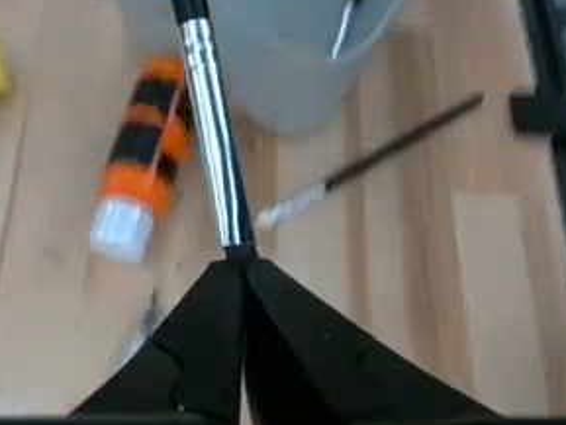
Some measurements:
* **the dark-handled brush at (188, 10) camera depth:** 11.0 cm
* **camera depth of the grey tray at (343, 79):** 28.1 cm
* **pixel (373, 378) observed depth:** 6.8 cm
* **straight-line distance pixel (474, 8) to the grey tray at (343, 79):** 14.3 cm
* **pixel (367, 175) z-depth:** 33.1 cm
